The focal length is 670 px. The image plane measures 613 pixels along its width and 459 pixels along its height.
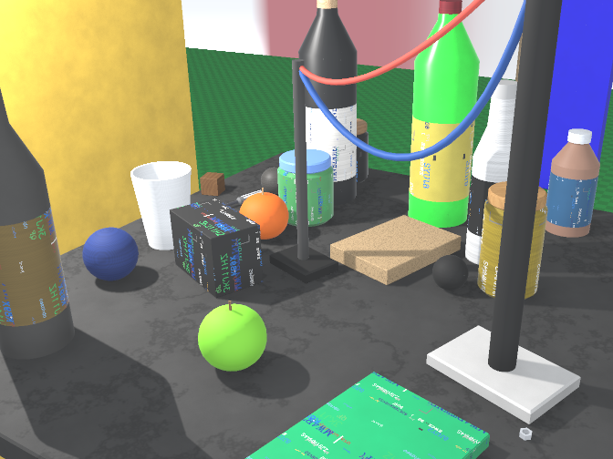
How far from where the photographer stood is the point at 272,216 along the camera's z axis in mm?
918

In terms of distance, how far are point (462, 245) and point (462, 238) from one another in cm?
2.4

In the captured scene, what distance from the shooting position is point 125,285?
840 millimetres

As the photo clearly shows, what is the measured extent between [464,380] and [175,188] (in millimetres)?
456

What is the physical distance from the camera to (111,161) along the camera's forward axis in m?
1.277

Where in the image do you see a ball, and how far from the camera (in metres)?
(110, 253), 0.814 metres

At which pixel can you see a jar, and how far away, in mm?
(316, 186), 961 mm

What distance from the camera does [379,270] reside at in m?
0.826

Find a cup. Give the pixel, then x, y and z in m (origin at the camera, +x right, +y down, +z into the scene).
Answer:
(161, 198), at (-0.191, -0.041, 0.889)

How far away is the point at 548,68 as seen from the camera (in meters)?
0.518

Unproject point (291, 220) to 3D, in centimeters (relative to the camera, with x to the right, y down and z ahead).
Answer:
(-2.2, -1.3, 98.7)

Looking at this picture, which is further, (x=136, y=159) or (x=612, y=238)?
(x=136, y=159)

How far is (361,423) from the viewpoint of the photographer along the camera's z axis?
577 millimetres

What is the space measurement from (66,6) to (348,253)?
65.8 cm

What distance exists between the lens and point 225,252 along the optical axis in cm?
79.0

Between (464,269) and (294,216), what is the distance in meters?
0.288

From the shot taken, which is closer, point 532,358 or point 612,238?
point 532,358

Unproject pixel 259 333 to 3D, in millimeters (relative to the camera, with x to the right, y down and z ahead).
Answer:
(-45, 101, 653)

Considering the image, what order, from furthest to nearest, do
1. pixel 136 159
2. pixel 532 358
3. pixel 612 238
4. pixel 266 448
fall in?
1. pixel 136 159
2. pixel 612 238
3. pixel 532 358
4. pixel 266 448

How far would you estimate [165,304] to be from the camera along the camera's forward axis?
79.5 cm
